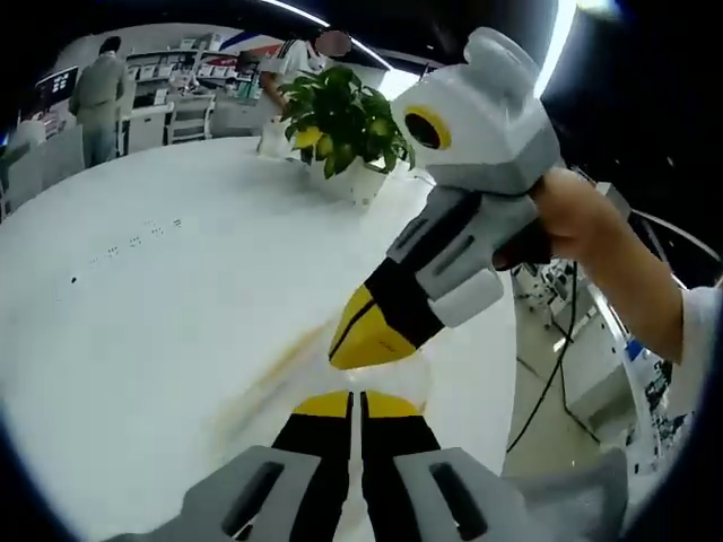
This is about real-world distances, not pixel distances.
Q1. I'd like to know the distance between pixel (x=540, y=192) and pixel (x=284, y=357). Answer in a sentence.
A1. It's about 25 cm.

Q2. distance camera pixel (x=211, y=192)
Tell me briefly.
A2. About 41 cm from the camera.

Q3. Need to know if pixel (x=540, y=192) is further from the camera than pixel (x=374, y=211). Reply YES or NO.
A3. NO.

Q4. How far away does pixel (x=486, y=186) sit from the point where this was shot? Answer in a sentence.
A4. Pixel (x=486, y=186) sits about 9 cm away.

